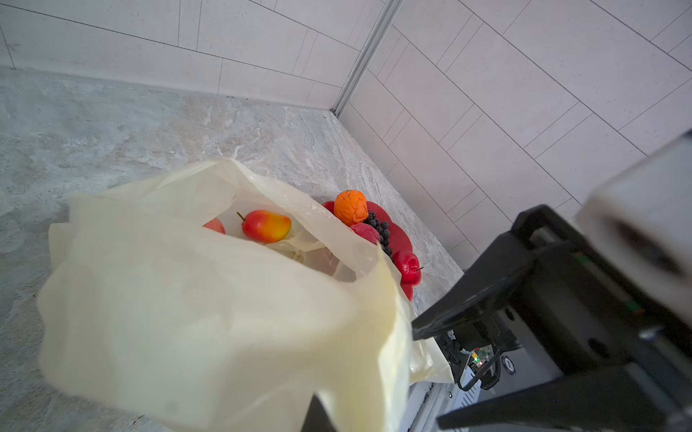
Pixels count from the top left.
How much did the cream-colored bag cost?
Can't tell from the photo.
Tell me how far into the scene the red-and-yellow fruit near x=266, y=226 sits, measured from the camera. Report lengths in cm. Roughly is fine.
Approximately 39 centimeters.
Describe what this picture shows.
An open cream-colored bag with fruit inside sits on a gray marbled surface, with more colorful fruit beside it, black gripper parts in the foreground and pale tiled walls behind.
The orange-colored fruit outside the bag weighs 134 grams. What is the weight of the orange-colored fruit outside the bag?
It weighs 134 grams.
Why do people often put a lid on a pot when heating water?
A lid traps heat so the water boils faster.
